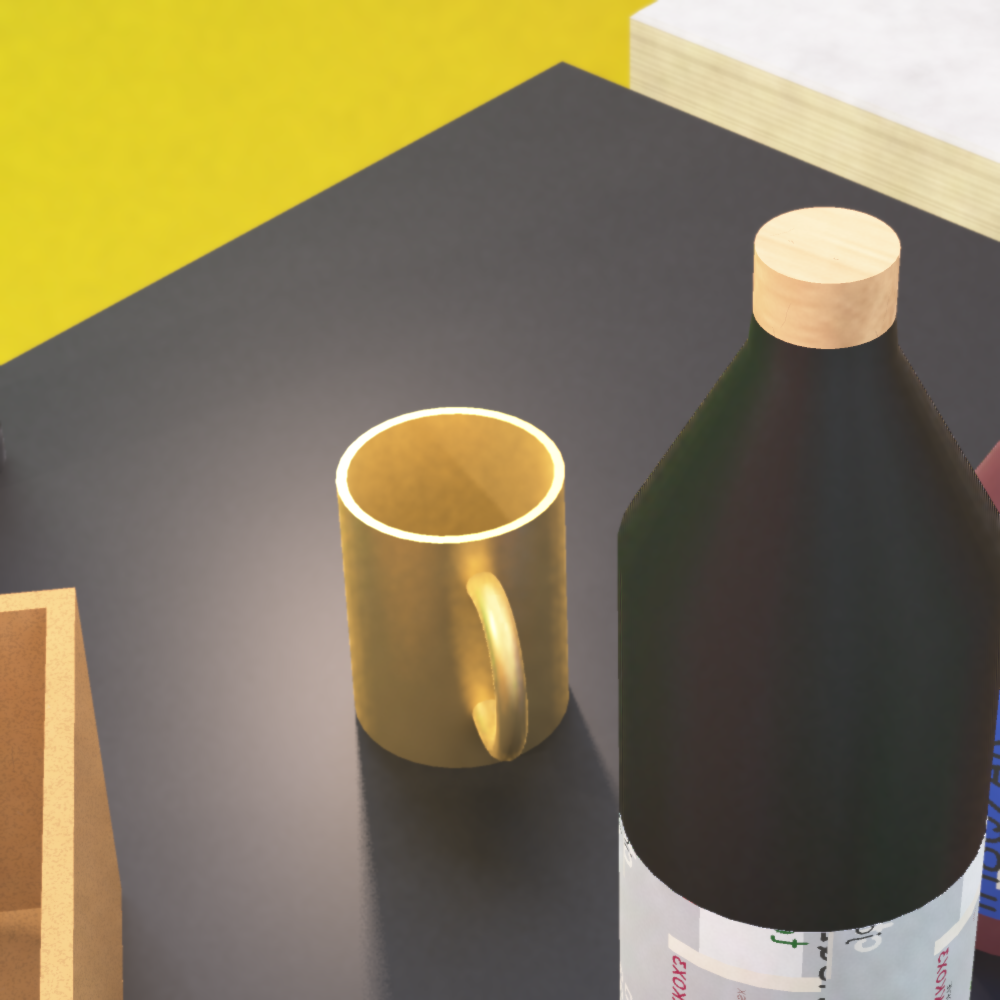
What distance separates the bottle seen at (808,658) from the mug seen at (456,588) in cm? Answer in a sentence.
The bottle seen at (808,658) and the mug seen at (456,588) are 29 centimetres apart.
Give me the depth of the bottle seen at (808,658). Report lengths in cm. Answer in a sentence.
Judging by eye, the bottle seen at (808,658) is 60 centimetres from the camera.
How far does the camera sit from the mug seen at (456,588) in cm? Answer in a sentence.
The estimated depth of the mug seen at (456,588) from the camera is 88 centimetres.
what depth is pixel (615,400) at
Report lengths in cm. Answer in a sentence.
In this image, the depth of pixel (615,400) is roughly 109 centimetres.
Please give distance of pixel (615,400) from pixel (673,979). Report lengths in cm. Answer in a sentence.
Pixel (673,979) lies at a distance from pixel (615,400) of about 44 centimetres.
